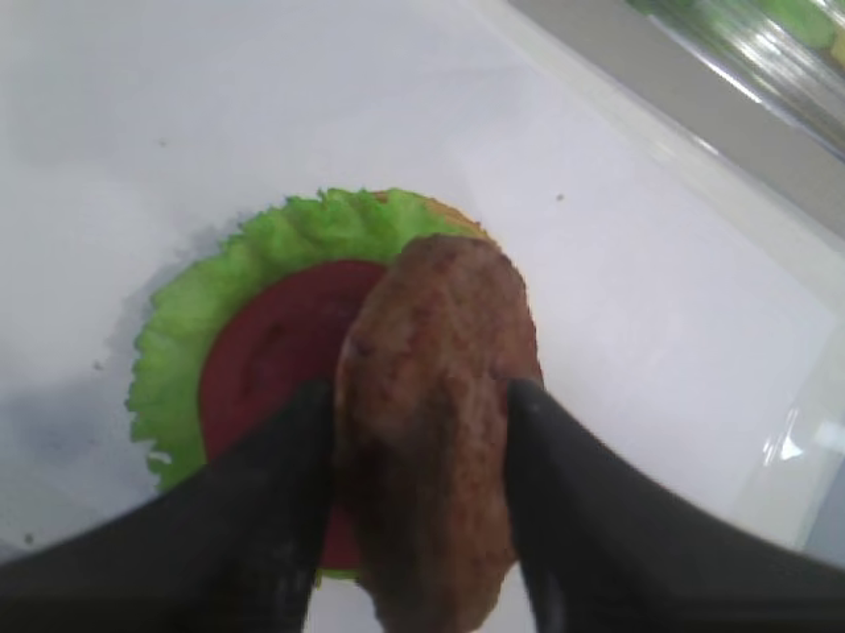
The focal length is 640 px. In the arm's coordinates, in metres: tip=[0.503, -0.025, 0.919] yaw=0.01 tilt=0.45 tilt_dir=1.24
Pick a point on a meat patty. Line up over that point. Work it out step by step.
Meat patty: at (429, 442)
Going straight down, the gripper lands at: (423, 428)
Gap right in the picture ≈ -0.001 m
Gap up in the picture ≈ 0.000 m
Picture right, in the arm's axes = (cos(yaw), sin(yaw)) = (cos(0.01), sin(0.01)) = (1.000, 0.010)
Picture up, in the arm's axes = (-sin(yaw), cos(yaw)) = (-0.010, 1.000)
Move = gap right · picture right + gap up · picture up = -0.001 · (1.000, 0.010) + 0.000 · (-0.010, 1.000) = (-0.001, 0.000) m
Target = tip + move = (0.503, -0.025) + (-0.001, 0.000) = (0.502, -0.025) m
Length of the move = √((-0.001)² + 0.000²) = 0.001 m
Lined up to begin with (within 0.02 m)? 0.001 < 0.02, so yes
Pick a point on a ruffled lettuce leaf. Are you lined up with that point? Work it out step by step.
Ruffled lettuce leaf: at (218, 297)
Going straight down, the gripper lands at: (423, 428)
Gap right in the picture ≈ -0.047 m
Gap up in the picture ≈ 0.026 m
Picture right, in the arm's axes = (cos(yaw), sin(yaw)) = (cos(0.01), sin(0.01)) = (1.000, 0.010)
Picture up, in the arm's axes = (-sin(yaw), cos(yaw)) = (-0.010, 1.000)
Move = gap right · picture right + gap up · picture up = -0.047 · (1.000, 0.010) + 0.026 · (-0.010, 1.000) = (-0.047, 0.026) m
Target = tip + move = (0.503, -0.025) + (-0.047, 0.026) = (0.456, 0.001) m
Length of the move = √((-0.047)² + 0.026²) = 0.054 m
Lined up (within 0.02 m)? 0.054 ≥ 0.02, so no
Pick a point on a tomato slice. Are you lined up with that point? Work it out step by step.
Tomato slice: at (271, 358)
Going straight down, the gripper lands at: (423, 428)
Gap right in the picture ≈ -0.033 m
Gap up in the picture ≈ 0.010 m
Picture right, in the arm's axes = (cos(yaw), sin(yaw)) = (cos(0.01), sin(0.01)) = (1.000, 0.010)
Picture up, in the arm's axes = (-sin(yaw), cos(yaw)) = (-0.010, 1.000)
Move = gap right · picture right + gap up · picture up = -0.033 · (1.000, 0.010) + 0.010 · (-0.010, 1.000) = (-0.033, 0.010) m
Target = tip + move = (0.503, -0.025) + (-0.033, 0.010) = (0.470, -0.015) m
Length of the move = √((-0.033)² + 0.010²) = 0.034 m
Lined up (within 0.02 m)? 0.034 ≥ 0.02, so no
